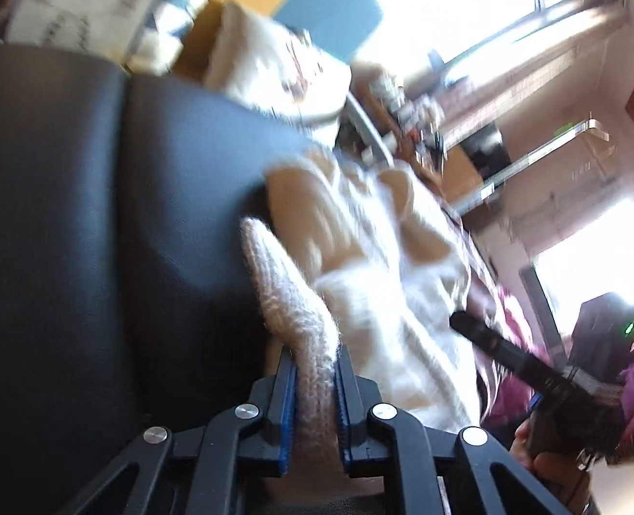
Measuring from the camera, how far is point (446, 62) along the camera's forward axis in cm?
141.9

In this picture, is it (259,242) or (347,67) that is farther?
(347,67)

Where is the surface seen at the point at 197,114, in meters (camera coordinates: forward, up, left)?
(0.255, 0.145, 0.119)

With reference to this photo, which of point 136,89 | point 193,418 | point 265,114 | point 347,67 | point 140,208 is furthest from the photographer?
point 347,67

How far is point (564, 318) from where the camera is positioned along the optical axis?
2225mm

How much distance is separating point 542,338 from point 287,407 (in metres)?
3.298

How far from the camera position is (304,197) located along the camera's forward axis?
0.862 feet

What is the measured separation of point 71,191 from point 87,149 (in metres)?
0.041

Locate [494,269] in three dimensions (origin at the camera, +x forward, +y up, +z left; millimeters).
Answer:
(2709, -105, -1869)

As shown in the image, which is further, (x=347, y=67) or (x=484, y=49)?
(x=484, y=49)

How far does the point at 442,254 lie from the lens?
0.486 meters

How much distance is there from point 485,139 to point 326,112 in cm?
224.6

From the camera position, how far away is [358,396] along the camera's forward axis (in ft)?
0.271

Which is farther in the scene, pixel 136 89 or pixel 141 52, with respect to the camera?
pixel 141 52

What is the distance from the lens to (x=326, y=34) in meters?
0.762

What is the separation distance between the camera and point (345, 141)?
151.6 centimetres

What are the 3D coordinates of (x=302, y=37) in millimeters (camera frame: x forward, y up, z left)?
(690, 644, 41)

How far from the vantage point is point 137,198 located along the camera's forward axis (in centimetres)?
16.8

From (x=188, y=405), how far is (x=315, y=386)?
0.267 feet

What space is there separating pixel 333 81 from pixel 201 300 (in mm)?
878

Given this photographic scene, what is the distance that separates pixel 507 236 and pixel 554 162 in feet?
3.322

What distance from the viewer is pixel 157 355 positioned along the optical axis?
133mm

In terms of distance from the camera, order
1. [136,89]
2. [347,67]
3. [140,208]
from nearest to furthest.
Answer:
[140,208], [136,89], [347,67]
